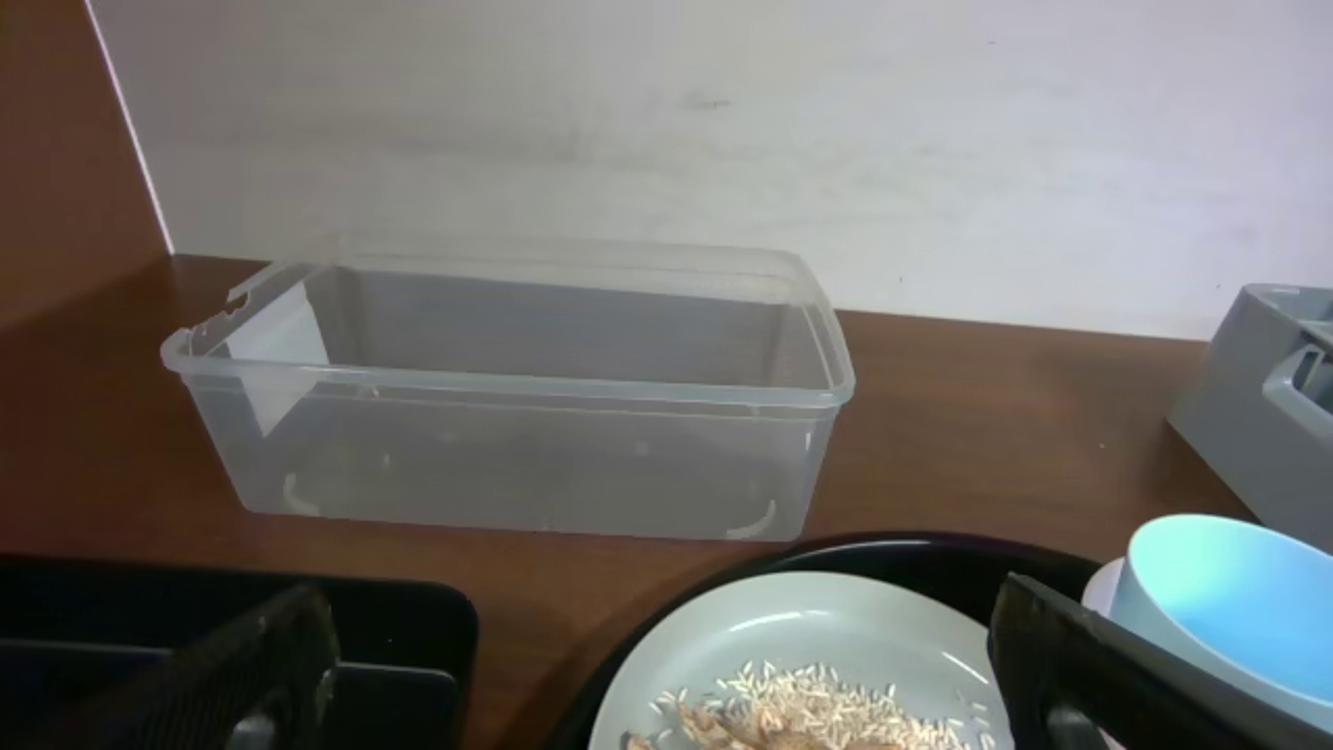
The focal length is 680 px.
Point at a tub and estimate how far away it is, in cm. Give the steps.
Pixel: (521, 396)
Edges: (177, 373), (849, 398)
Size in pixels = sqrt((849 - 177)^2 + (398 - 373)^2) = 672 px
Physical size: about 29.4 cm
Depth = focal length * physical size / size in pixels = 680 * 29.4 / 672 = 29.8 cm
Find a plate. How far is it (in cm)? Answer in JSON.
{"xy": [836, 646], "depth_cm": 28.6}
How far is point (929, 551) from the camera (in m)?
0.324
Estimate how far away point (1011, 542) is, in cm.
32.9
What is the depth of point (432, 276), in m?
0.460
